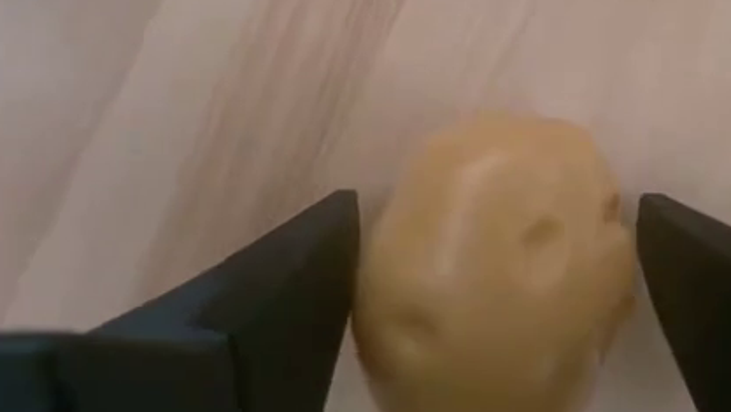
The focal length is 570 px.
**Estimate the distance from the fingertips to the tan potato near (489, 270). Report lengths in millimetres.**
26

